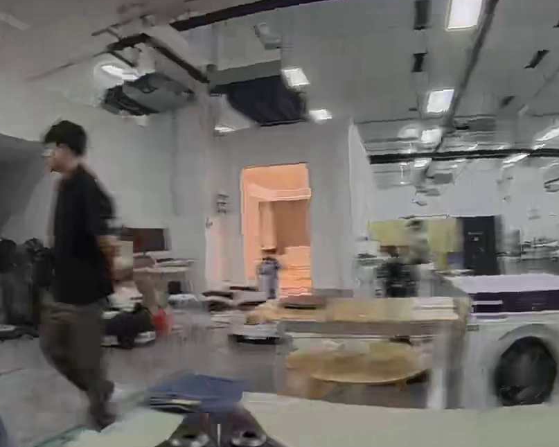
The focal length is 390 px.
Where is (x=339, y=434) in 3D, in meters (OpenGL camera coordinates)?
(0.173, -0.547, -0.941)

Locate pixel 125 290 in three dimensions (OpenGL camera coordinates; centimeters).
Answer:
(-158.0, -69.6, -380.4)

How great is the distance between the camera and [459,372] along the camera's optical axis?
1.617 metres

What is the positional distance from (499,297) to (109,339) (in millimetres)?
3417

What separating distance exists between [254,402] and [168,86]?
5.478m

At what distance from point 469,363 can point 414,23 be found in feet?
24.420

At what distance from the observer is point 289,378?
1964 mm

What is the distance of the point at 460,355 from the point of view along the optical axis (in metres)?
1.605

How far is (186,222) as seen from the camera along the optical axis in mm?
6542

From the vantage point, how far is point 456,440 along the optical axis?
0.864 metres

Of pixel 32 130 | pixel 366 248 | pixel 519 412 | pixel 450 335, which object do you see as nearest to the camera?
pixel 519 412

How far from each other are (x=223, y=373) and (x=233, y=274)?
3.924 meters

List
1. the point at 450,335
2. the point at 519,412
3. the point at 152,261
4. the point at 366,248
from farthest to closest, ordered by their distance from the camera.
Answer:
the point at 366,248, the point at 152,261, the point at 450,335, the point at 519,412

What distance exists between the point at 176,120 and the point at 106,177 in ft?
6.382

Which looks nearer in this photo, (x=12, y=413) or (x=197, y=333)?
(x=12, y=413)

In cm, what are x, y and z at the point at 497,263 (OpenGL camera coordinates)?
(465.9, -80.0, -767.3)

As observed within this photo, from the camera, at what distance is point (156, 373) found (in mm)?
2958

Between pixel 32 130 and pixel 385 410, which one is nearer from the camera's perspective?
pixel 385 410

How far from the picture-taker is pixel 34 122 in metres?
4.146

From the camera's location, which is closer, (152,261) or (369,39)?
(152,261)

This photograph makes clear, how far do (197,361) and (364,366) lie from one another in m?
1.954

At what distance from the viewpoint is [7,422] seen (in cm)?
180.0

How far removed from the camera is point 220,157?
7.137 m
